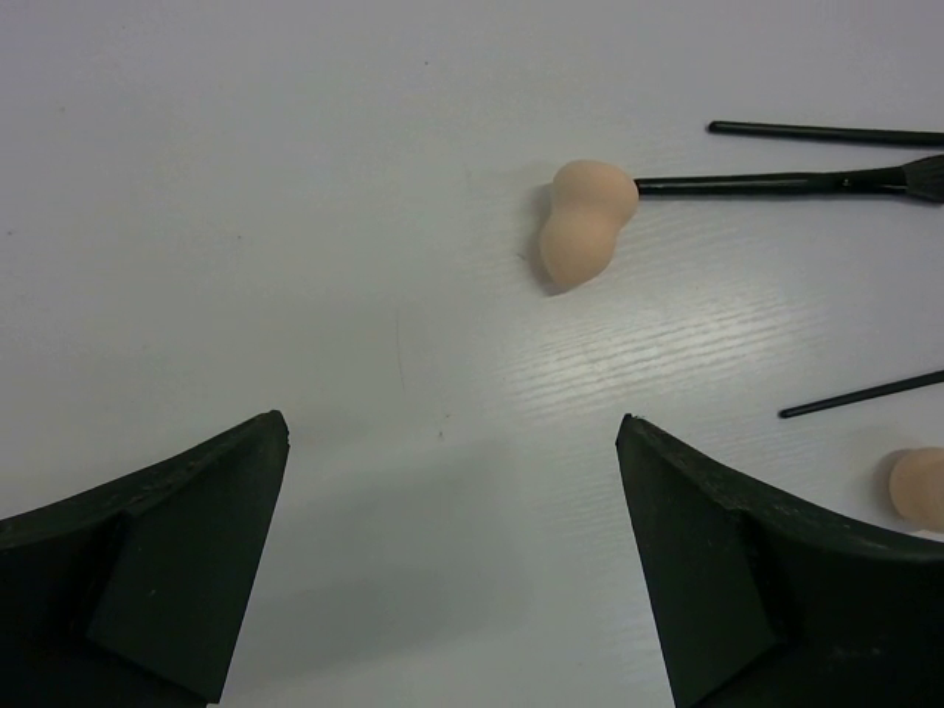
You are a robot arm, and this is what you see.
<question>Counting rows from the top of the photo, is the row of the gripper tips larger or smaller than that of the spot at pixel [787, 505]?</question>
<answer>Smaller.</answer>
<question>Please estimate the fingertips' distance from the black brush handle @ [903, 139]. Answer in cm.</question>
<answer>29.6cm.</answer>
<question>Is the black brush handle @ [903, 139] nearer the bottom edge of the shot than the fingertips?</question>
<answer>No.</answer>
